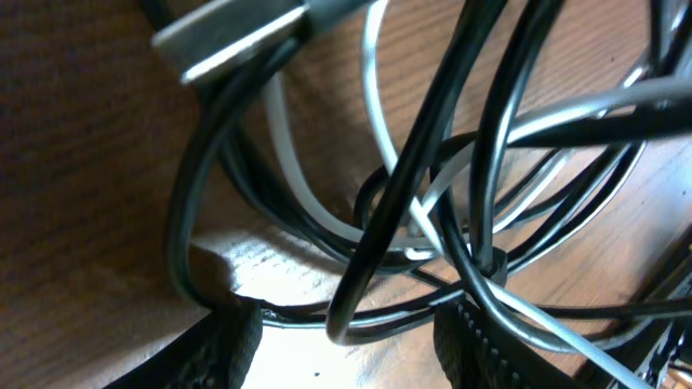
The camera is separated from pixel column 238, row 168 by 8.6 cm.
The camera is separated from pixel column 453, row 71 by 6.4 cm.
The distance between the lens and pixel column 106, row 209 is 7.8 cm.
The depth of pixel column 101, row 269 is 8.1 cm.
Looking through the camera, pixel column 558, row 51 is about 16.2 cm away.
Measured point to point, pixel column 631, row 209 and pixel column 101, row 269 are 33.8 cm apart.
